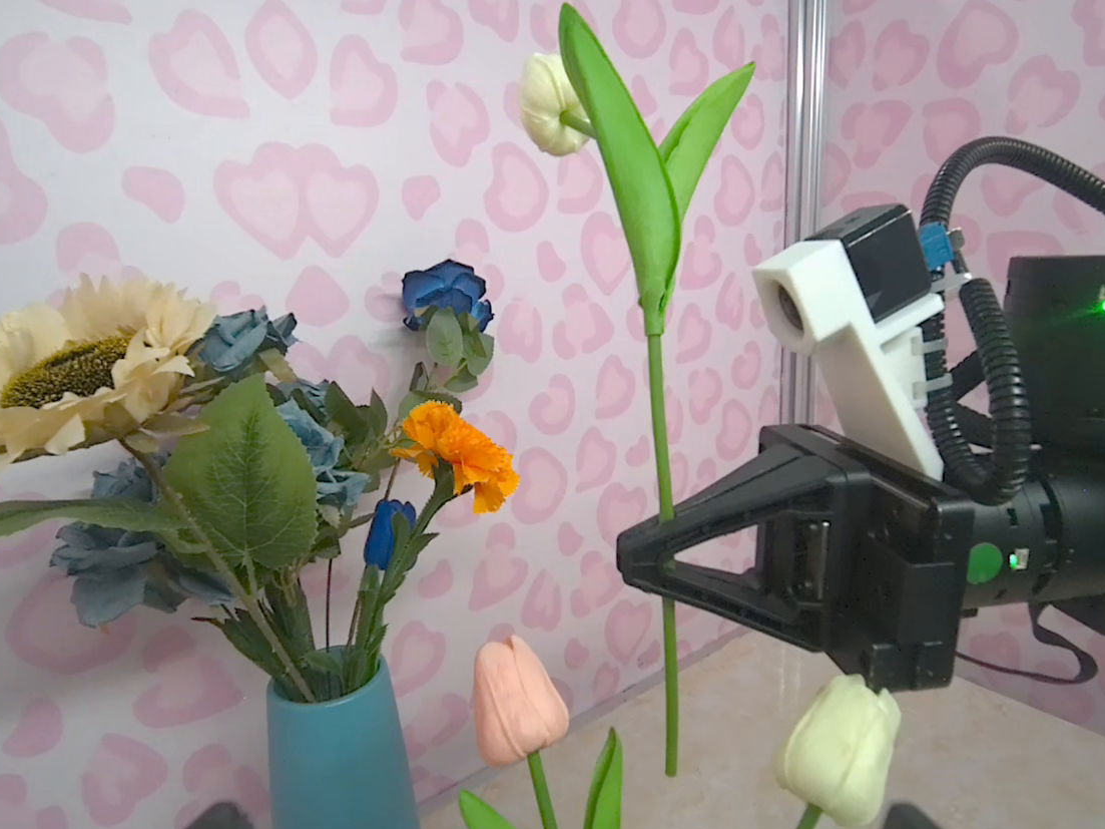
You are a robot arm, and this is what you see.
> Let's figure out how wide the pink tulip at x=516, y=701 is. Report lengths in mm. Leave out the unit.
31
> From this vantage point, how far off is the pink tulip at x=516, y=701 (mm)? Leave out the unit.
243
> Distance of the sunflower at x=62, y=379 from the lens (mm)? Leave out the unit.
231
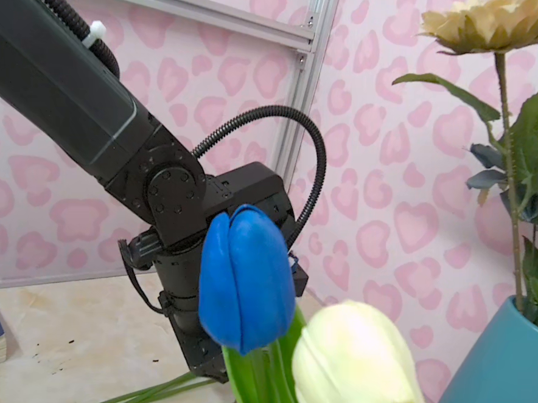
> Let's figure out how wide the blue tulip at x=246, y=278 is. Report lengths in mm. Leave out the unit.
31
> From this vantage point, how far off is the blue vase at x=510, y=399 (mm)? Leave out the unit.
335
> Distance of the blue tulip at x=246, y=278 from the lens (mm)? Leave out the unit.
129
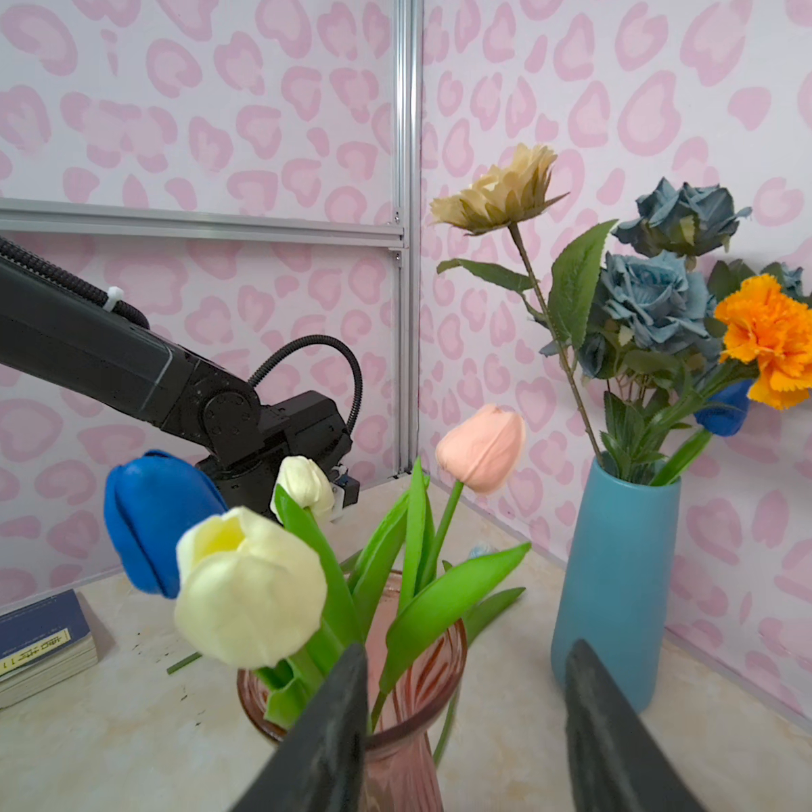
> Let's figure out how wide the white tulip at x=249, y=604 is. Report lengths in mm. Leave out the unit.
35
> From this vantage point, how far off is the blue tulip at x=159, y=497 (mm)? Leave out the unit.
141
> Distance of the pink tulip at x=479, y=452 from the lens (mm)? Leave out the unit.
213
